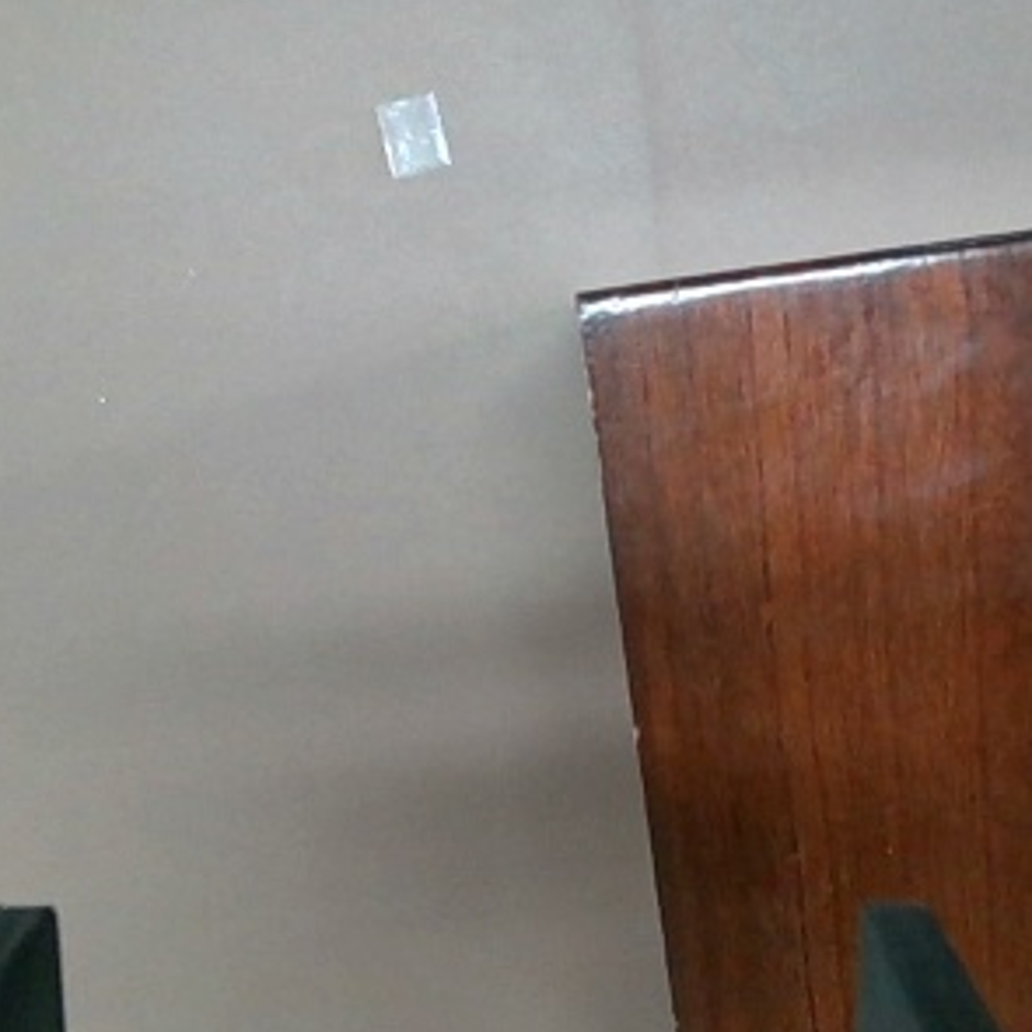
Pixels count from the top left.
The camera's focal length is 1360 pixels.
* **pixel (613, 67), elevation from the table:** 0 mm
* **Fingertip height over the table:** 389 mm
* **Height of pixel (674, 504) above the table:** 210 mm
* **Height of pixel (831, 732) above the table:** 210 mm
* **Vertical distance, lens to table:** 547 mm
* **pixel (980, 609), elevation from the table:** 209 mm
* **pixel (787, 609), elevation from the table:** 210 mm
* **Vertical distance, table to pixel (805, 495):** 210 mm
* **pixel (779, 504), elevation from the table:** 210 mm
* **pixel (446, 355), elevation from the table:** 0 mm
